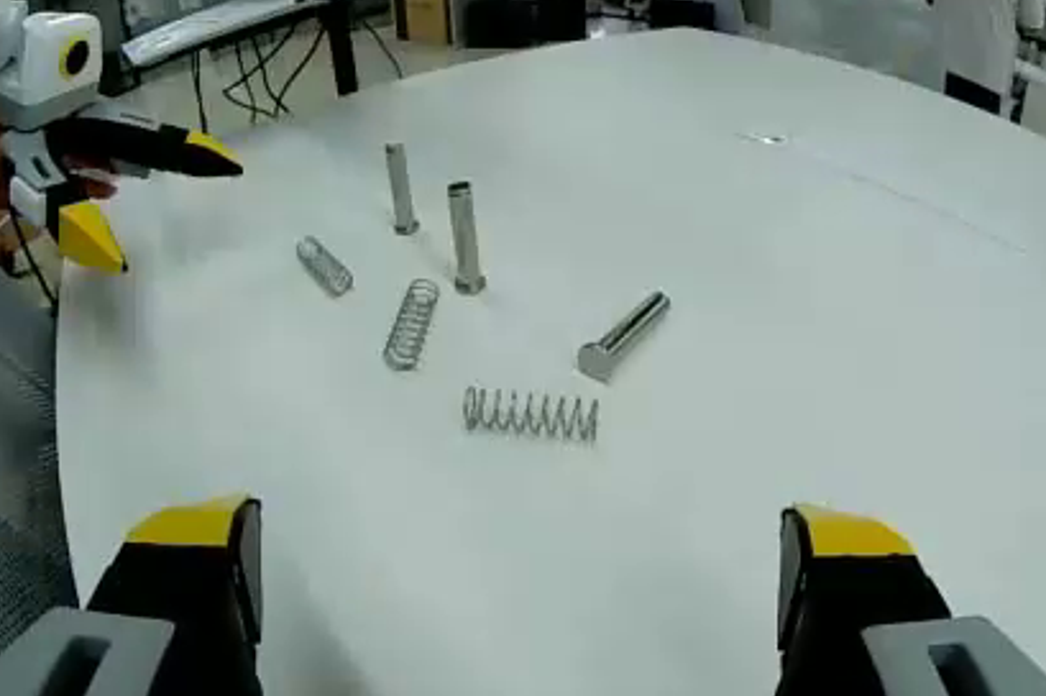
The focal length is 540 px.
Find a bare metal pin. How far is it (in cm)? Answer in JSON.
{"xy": [599, 356], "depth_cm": 22.3}
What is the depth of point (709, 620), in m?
0.133
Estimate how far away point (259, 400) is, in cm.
22.4
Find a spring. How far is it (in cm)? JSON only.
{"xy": [530, 413], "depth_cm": 21.4}
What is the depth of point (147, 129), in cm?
29.5
